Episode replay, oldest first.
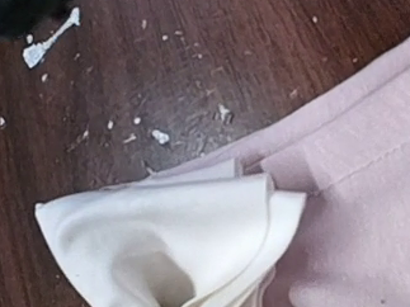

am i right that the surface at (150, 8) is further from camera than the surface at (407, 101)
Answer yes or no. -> yes
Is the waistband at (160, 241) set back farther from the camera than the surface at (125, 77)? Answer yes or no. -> no
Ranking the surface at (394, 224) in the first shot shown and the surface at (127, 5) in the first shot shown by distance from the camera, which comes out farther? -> the surface at (127, 5) in the first shot shown
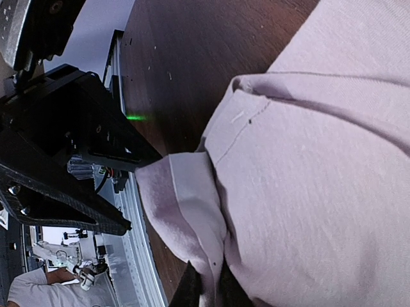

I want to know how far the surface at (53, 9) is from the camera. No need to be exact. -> approximately 7 centimetres
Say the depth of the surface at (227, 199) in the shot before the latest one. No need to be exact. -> approximately 9 centimetres
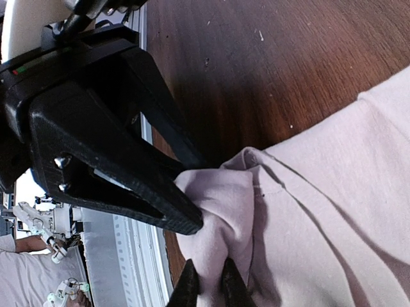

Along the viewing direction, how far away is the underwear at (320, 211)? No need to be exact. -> approximately 7 centimetres
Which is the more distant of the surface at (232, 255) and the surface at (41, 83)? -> the surface at (232, 255)
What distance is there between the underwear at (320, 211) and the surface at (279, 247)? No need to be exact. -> approximately 2 centimetres
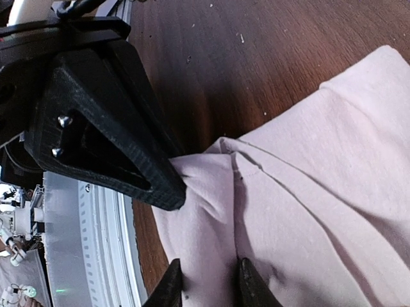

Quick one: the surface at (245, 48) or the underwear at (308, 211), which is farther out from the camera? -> the surface at (245, 48)
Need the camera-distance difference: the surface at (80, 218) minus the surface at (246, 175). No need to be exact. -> approximately 15 centimetres
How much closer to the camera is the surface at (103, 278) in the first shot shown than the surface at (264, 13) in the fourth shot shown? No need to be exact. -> 2 centimetres
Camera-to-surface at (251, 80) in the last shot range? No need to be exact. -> approximately 11 centimetres
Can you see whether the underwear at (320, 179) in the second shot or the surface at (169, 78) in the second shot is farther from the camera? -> the surface at (169, 78) in the second shot
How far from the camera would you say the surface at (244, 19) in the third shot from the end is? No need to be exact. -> approximately 9 centimetres
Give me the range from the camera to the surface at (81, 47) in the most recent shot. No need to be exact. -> approximately 7 centimetres
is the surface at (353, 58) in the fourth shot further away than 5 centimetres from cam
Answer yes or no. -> yes
